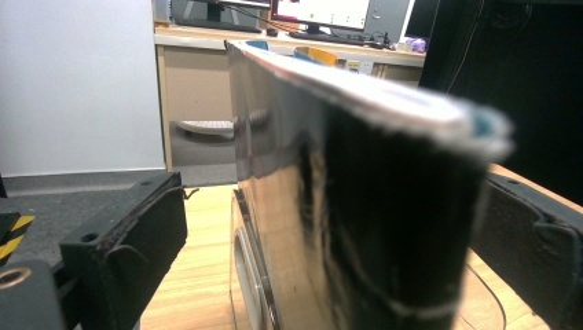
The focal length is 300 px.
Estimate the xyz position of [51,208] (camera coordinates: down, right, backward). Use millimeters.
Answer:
(188, -1046, -1286)

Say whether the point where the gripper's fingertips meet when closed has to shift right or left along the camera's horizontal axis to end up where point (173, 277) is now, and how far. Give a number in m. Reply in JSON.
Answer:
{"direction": "left", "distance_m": 0.140}

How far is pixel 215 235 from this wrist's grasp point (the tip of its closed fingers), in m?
0.314

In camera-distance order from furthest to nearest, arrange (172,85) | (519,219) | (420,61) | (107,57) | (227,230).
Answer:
(420,61) > (172,85) > (107,57) > (227,230) > (519,219)

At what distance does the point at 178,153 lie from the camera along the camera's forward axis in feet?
5.992

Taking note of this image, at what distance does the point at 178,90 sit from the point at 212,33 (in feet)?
1.027

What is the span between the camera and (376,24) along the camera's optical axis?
263.1cm

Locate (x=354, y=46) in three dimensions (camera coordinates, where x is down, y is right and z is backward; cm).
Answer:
(-67.4, 35.0, -168.3)

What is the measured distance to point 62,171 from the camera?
1.402m

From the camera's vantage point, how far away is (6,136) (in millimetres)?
1265

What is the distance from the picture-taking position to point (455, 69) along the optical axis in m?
1.506

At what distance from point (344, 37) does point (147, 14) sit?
3.751 feet

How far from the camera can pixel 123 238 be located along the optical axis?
6.3cm

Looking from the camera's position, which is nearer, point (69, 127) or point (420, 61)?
point (69, 127)

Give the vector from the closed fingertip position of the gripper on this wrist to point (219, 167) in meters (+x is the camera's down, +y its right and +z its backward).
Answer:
(0.004, -0.435, -1.635)

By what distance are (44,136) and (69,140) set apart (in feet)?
0.298

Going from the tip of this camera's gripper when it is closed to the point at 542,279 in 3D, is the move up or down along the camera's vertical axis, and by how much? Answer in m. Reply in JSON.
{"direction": "down", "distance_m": 0.018}

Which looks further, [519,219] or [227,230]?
[227,230]

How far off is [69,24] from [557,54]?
2.016m

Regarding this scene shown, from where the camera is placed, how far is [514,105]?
1.439 m

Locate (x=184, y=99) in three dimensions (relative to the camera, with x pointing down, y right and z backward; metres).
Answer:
(-0.319, -0.521, -1.449)

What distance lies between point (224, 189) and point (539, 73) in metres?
1.561

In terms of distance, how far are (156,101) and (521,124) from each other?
5.704 feet

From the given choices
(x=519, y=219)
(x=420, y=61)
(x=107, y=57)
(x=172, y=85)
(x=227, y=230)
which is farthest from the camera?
(x=420, y=61)

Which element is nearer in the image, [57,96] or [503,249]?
[503,249]

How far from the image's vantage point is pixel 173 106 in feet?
4.739

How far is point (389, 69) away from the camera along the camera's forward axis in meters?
1.713
